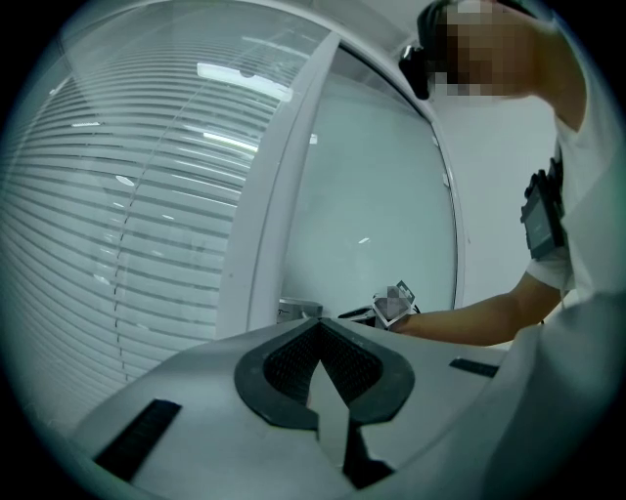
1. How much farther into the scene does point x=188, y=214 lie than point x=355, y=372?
7.0 centimetres.
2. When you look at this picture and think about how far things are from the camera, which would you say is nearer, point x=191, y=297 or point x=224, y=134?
Point x=191, y=297.
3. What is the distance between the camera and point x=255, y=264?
16.6 centimetres.
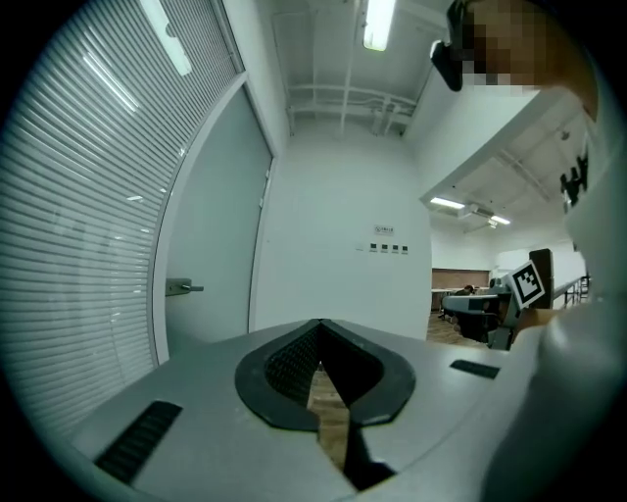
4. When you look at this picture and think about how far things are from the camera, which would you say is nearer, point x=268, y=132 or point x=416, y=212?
Point x=268, y=132.
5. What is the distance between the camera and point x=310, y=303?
149.5 centimetres.
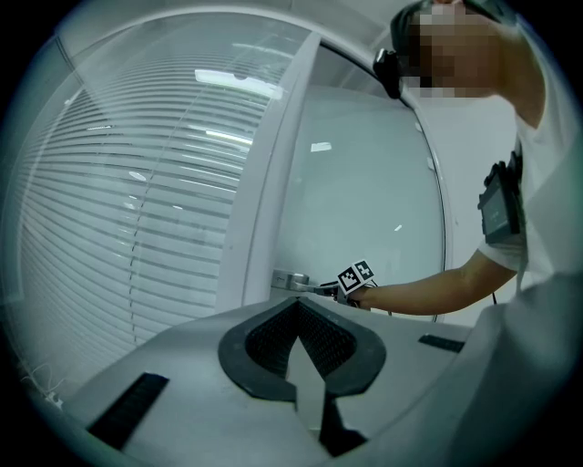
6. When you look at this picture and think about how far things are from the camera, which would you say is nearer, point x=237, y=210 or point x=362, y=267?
Point x=237, y=210.
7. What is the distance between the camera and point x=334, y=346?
6.5 centimetres.
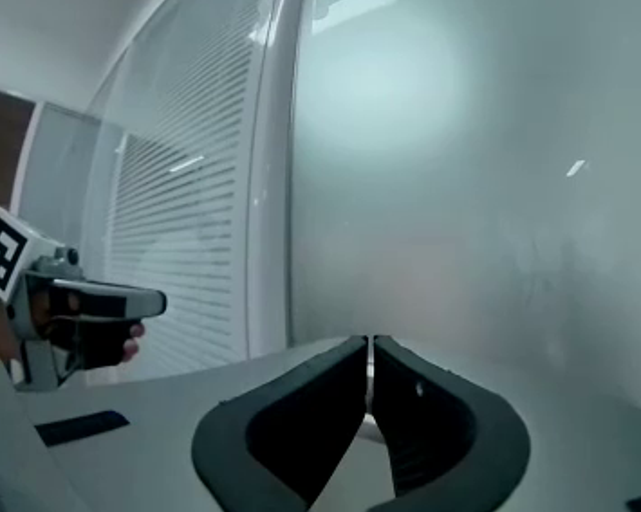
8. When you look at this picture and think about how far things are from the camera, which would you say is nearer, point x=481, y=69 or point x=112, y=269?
Point x=481, y=69.
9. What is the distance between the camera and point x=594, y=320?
17.8 centimetres.
